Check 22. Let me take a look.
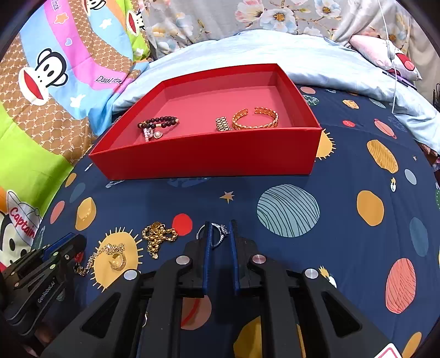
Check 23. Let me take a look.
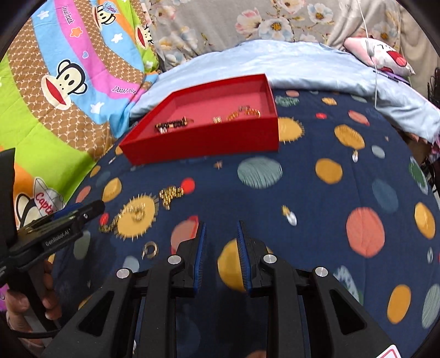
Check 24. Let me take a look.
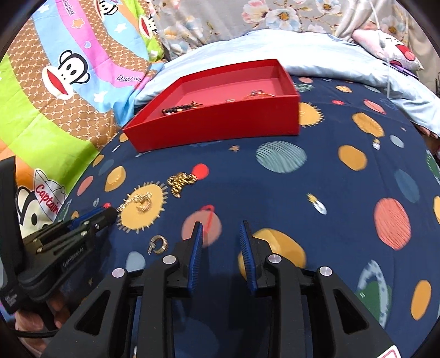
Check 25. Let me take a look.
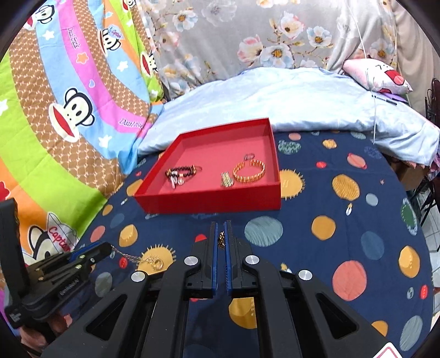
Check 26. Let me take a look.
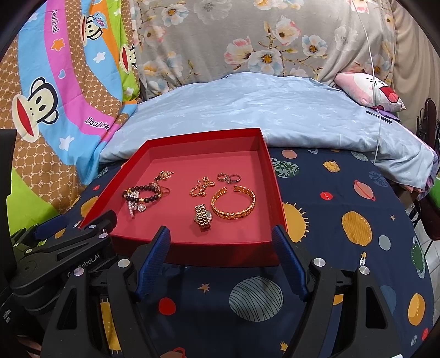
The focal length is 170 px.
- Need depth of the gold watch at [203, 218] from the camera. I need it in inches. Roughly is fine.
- 8 inches
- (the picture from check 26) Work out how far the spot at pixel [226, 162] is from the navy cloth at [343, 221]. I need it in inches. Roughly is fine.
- 9 inches
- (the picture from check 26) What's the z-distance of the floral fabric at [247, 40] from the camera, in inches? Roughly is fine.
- 28 inches
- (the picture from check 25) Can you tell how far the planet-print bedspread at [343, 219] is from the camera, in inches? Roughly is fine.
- 7 inches
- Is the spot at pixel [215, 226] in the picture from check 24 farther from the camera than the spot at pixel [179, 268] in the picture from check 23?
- yep
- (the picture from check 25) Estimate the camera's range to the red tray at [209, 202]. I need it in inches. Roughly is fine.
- 10 inches
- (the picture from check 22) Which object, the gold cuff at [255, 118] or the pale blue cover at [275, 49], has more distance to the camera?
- the pale blue cover
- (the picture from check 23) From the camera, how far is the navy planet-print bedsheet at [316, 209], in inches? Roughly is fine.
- 6 inches
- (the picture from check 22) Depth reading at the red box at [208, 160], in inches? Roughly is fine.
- 6 inches
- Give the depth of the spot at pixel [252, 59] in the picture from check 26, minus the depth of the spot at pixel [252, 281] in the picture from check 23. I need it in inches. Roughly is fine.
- 29 inches
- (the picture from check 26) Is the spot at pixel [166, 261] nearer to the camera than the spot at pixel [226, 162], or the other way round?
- the spot at pixel [166, 261]
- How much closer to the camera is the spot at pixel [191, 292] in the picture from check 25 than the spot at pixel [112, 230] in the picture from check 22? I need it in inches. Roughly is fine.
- 3 inches
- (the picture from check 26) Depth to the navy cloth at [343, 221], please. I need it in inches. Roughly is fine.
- 7 inches
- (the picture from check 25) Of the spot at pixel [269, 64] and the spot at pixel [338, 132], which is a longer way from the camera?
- the spot at pixel [269, 64]
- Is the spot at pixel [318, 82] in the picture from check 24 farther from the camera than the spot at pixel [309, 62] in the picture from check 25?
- nope
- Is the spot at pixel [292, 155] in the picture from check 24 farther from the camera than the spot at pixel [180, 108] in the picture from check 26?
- nope
